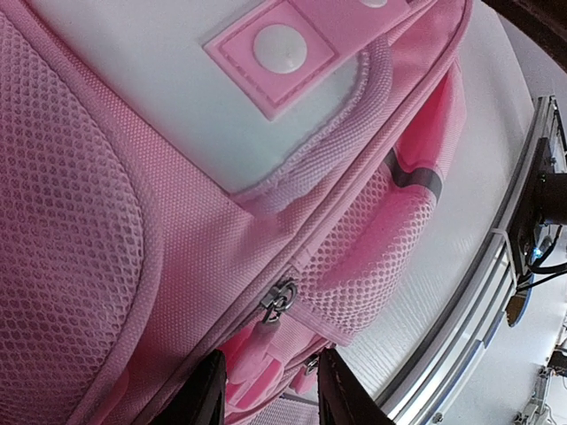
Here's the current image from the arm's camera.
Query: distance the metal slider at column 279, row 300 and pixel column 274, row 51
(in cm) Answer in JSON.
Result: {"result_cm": 7.0}
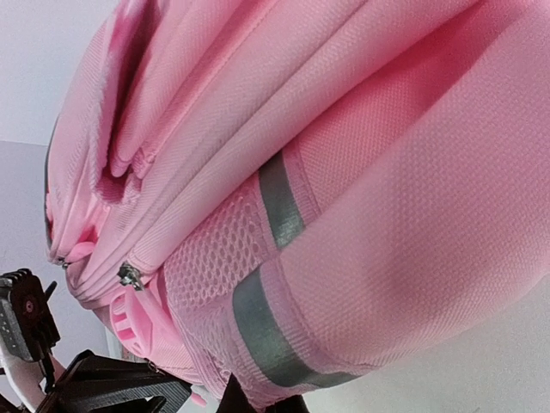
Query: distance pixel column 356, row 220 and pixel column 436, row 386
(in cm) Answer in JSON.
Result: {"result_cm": 8.4}
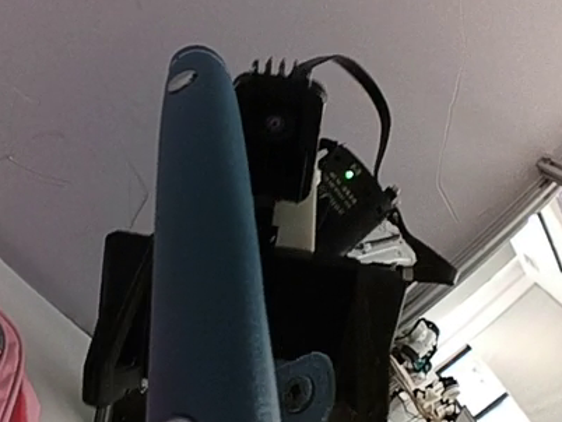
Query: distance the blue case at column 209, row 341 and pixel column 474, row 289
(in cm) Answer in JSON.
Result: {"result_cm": 601.7}
